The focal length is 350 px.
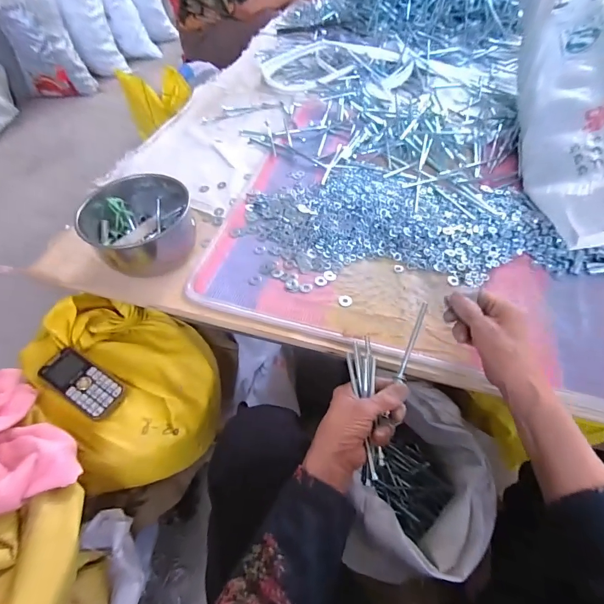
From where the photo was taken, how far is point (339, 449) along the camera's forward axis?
0.368m

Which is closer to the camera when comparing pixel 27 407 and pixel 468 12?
pixel 27 407

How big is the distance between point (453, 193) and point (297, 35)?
90.7cm

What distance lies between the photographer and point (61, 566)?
37.2cm

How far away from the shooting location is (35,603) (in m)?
0.351

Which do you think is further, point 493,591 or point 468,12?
point 468,12

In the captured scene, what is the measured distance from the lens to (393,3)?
1102 mm

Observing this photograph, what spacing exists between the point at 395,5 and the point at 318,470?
1.362m

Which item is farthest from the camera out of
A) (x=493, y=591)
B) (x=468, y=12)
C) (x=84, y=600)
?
(x=468, y=12)

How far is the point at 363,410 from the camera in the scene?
388 millimetres

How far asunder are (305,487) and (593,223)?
19.39 inches

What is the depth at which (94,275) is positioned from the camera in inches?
23.03

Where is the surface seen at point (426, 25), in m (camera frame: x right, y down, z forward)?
(0.378, -0.836, 1.057)

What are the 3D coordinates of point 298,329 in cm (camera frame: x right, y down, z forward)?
(-0.4, 3.8, 48.9)

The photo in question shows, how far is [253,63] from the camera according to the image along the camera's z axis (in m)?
1.045

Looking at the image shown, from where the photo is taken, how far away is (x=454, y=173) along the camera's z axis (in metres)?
0.678

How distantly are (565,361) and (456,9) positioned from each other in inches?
44.47

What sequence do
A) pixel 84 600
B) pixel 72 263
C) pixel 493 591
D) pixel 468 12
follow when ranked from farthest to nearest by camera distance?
pixel 468 12 → pixel 72 263 → pixel 84 600 → pixel 493 591

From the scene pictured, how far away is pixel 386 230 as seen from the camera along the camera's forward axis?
1.896 ft

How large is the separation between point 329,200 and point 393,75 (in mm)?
563

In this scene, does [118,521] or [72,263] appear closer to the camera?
[118,521]

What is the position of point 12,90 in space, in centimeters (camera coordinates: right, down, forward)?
(-170.4, -124.5, 205.6)

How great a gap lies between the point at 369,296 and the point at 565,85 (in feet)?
1.729
